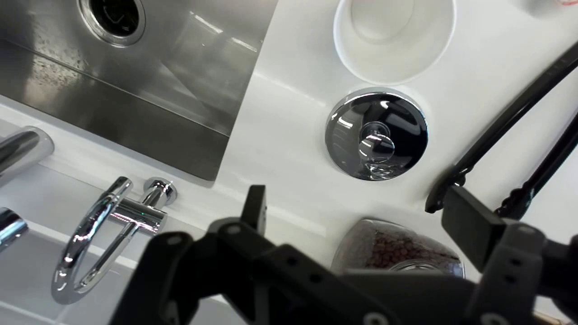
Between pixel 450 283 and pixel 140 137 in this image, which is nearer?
pixel 450 283

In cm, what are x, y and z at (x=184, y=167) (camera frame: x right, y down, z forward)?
(-16.9, 0.7, 52.4)

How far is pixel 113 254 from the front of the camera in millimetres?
425

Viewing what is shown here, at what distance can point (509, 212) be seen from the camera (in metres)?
0.445

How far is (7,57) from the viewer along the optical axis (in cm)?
59.4

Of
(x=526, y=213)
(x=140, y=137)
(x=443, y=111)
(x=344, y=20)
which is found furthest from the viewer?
(x=140, y=137)

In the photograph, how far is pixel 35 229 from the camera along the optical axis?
458mm

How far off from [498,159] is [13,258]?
0.643 metres

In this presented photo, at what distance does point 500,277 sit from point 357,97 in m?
0.337

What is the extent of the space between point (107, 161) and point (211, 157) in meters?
0.157

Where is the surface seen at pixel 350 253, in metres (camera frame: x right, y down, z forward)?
(0.082, 0.126, 0.461)

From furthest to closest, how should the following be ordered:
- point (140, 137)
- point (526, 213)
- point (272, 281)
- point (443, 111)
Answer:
point (140, 137) → point (526, 213) → point (443, 111) → point (272, 281)

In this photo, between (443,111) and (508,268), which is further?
(443,111)

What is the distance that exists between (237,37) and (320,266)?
53.6 cm

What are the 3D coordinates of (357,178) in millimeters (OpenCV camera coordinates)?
(94, 22, 474)

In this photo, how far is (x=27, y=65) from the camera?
598mm

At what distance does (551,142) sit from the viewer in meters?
0.402

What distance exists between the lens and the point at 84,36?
1.973 feet

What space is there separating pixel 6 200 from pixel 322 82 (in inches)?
18.42

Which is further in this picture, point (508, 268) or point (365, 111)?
point (365, 111)

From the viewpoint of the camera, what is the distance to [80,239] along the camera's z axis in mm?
357

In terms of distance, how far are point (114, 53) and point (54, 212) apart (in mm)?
304

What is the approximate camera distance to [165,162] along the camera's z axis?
1.710 feet
